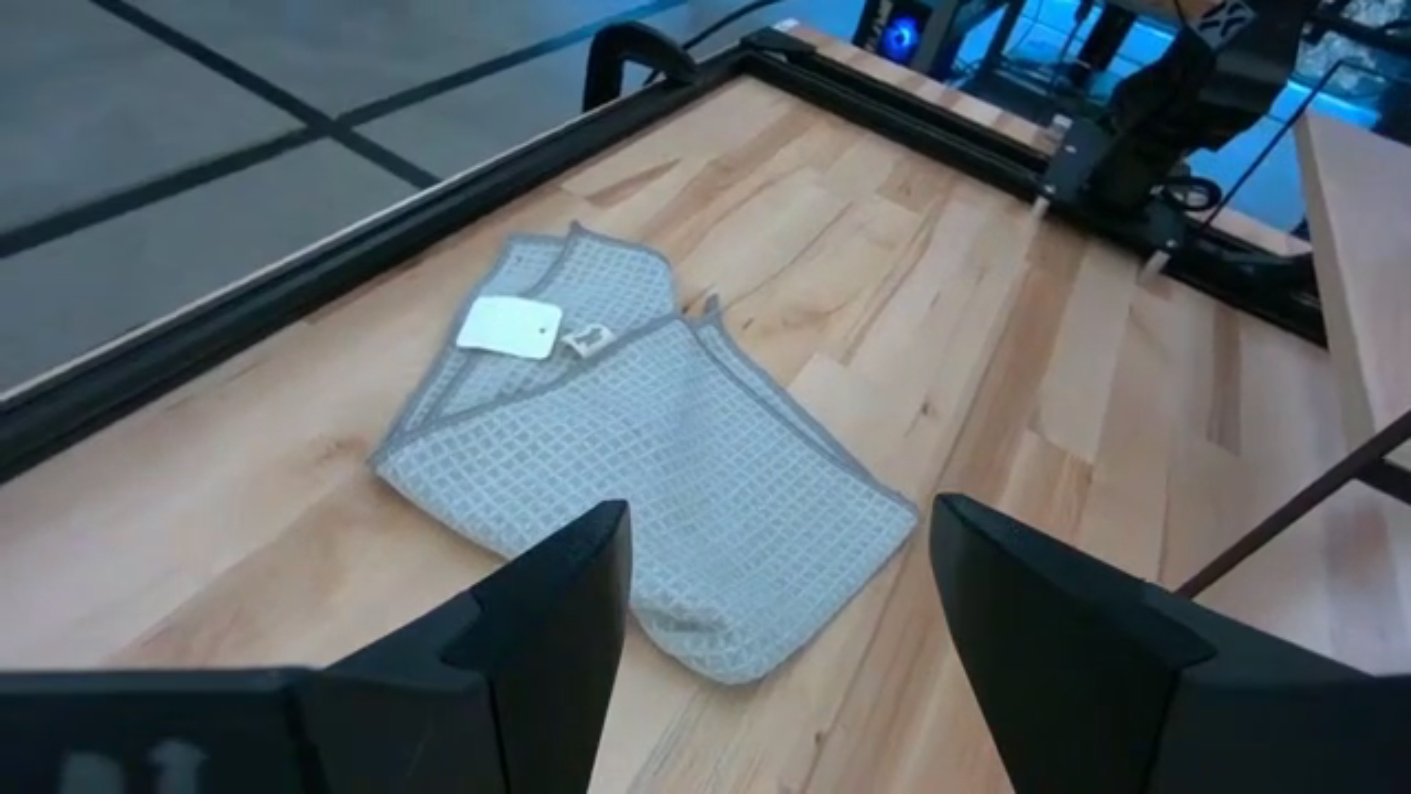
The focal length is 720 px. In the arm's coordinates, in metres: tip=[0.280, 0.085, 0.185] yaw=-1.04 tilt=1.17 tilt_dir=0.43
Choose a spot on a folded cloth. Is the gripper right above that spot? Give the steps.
Folded cloth: at (660, 477)
Going straight down, the gripper lands: below the image
Offset right in the image ≈ 0.004 m
Offset up in the image ≈ 0.146 m
Image right, in the arm's axes = (cos(yaw), sin(yaw)) = (cos(-1.04), sin(-1.04)) = (0.506, -0.862)
Image up, in the arm's axes = (-sin(yaw), cos(yaw)) = (0.862, 0.506)
Move = offset right × image right + offset up × image up = 0.004 × (0.506, -0.862) + 0.146 × (0.862, 0.506) = (0.128, 0.070) m
Target = tip + move = (0.280, 0.085) + (0.128, 0.070) = (0.408, 0.155) m
Length of the move = √(0.128² + 0.070²) = 0.146 m
Lined up (within 0.02 m)? 0.146 ≥ 0.02, so no
